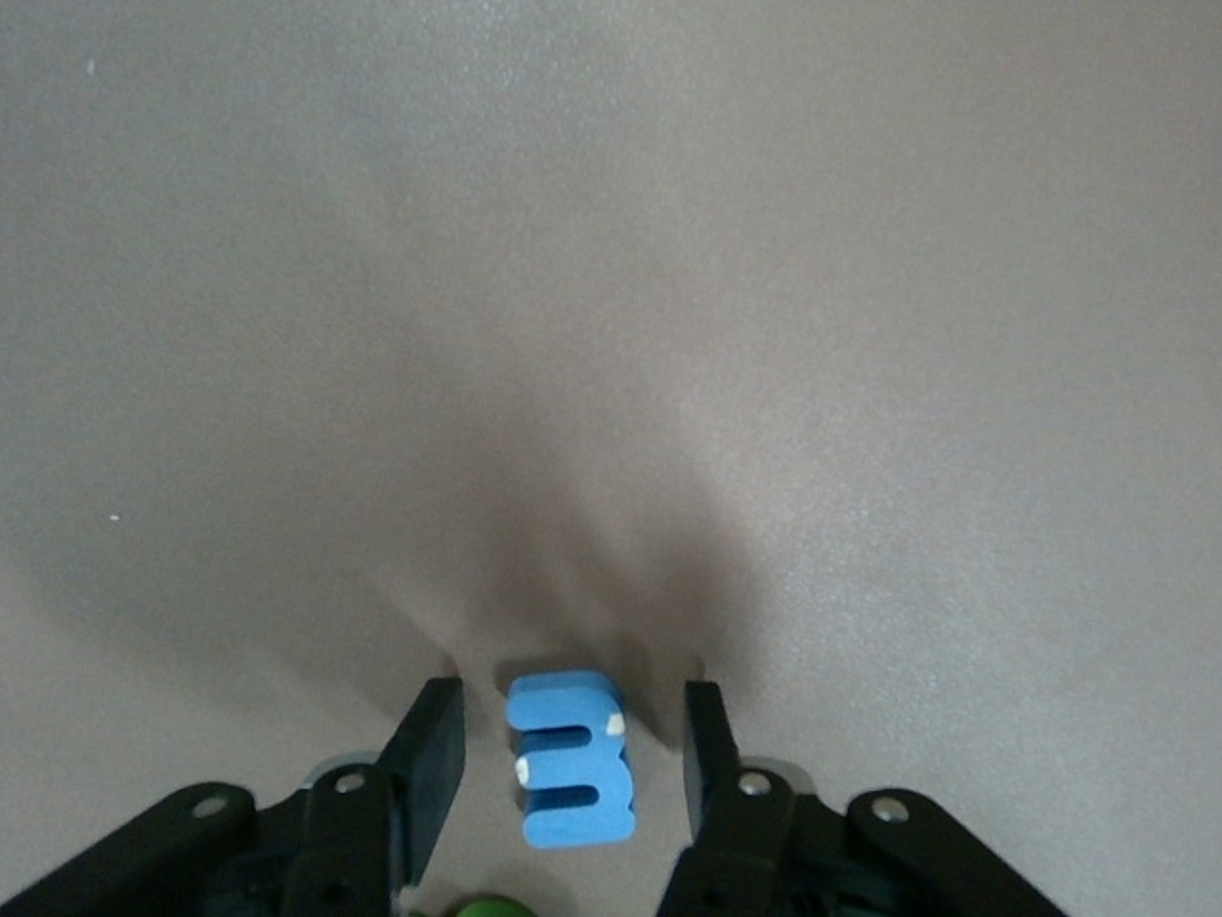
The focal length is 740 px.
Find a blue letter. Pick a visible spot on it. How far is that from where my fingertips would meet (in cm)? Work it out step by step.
Where the fingertips would meet: at (570, 746), depth ≈ 16.4 cm
Blue letter: at (571, 759), depth ≈ 14.8 cm
Ahead = object depth − fingertip depth = 14.8 − 16.4 = -1.6 cm
Right of the fingertips ≈ 0.1 cm
Down from the fingertips ≈ -0.4 cm
Distance = √(ahead² + right² + down²) = √((-1.6)² + 0.1² + (-0.4)²) = 1.7 cm
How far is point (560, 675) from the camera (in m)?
0.152
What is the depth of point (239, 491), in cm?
14.6
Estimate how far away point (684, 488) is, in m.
0.147
